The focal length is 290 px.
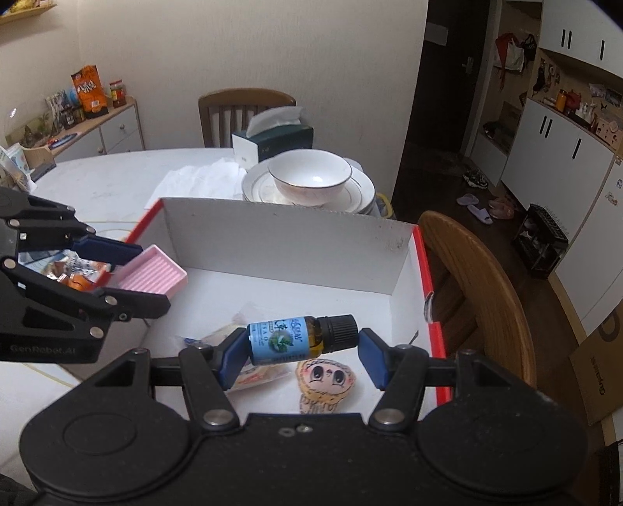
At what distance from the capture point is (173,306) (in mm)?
315

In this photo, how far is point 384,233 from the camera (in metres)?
0.28

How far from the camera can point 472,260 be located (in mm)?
386

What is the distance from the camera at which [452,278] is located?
437 mm

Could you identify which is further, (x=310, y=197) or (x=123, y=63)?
(x=123, y=63)

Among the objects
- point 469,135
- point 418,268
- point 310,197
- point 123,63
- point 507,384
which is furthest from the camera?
point 469,135

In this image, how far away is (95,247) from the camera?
0.16 metres

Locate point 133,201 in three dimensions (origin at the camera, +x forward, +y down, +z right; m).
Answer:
(0.476, -0.124, -0.328)

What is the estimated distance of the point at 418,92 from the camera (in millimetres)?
2251

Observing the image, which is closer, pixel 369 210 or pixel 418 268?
pixel 418 268

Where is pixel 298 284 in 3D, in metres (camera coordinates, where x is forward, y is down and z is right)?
(0.351, 0.022, -0.008)

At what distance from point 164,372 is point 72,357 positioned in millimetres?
60

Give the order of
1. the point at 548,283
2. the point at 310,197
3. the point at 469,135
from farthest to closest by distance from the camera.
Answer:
the point at 469,135 > the point at 548,283 > the point at 310,197

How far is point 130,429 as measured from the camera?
1.80 inches

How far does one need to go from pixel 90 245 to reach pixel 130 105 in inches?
52.50

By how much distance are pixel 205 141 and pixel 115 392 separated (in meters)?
1.38

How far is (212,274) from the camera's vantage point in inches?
13.98

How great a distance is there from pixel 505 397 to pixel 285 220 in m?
0.26

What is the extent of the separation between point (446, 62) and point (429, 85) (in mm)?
313

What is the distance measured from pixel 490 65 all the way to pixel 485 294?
2.83m

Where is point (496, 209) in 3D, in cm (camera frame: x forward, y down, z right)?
(190.0, -44.6, 150.6)

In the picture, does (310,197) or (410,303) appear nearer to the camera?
(410,303)

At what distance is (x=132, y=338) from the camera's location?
25.8 centimetres
